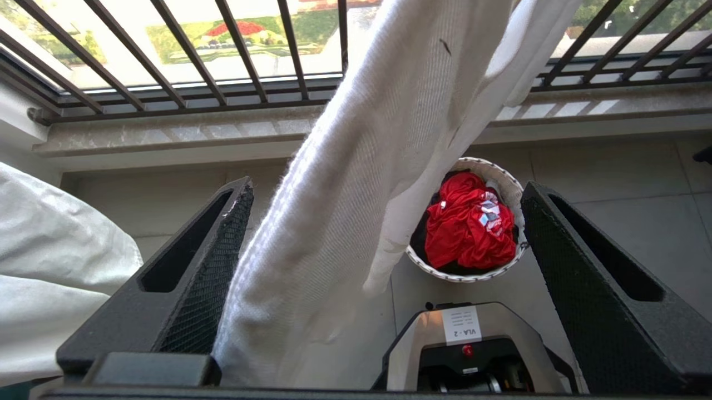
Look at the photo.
point (661, 272) camera depth	161.0 cm.
point (59, 325) ↔ point (55, 262) distance	14.2 cm.
point (599, 216) camera range	168.4 cm.
depth reading for point (509, 116)	141.0 cm.
